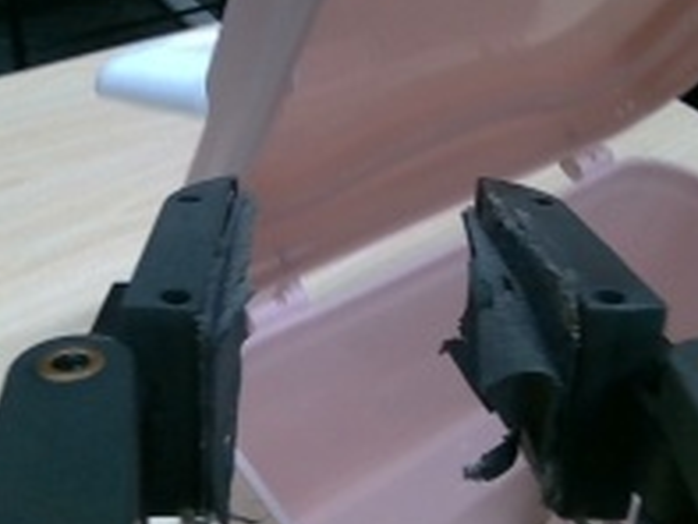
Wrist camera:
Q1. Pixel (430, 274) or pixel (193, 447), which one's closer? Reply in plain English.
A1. Pixel (193, 447) is closer.

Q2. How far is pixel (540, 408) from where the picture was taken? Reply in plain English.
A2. Roughly 3.3in.

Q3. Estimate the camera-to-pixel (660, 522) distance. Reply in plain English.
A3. About 3.0in from the camera.

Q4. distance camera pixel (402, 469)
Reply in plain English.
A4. Maybe 13.2in.

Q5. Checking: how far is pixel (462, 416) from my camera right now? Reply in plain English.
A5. 14.0in or so.

